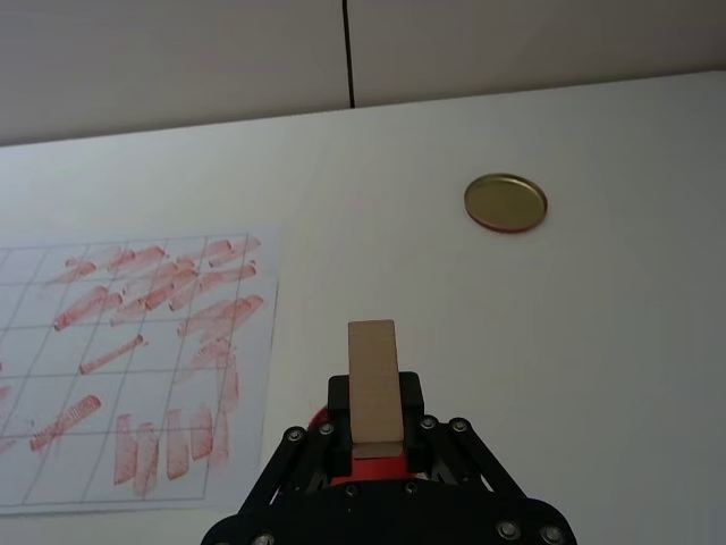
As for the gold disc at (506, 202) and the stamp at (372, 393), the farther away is the gold disc.
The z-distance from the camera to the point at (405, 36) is 421 mm.
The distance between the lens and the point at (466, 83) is 465 mm.
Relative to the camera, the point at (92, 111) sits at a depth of 448 mm.
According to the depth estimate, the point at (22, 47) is 396 mm from the camera.
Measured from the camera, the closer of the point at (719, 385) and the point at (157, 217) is the point at (719, 385).
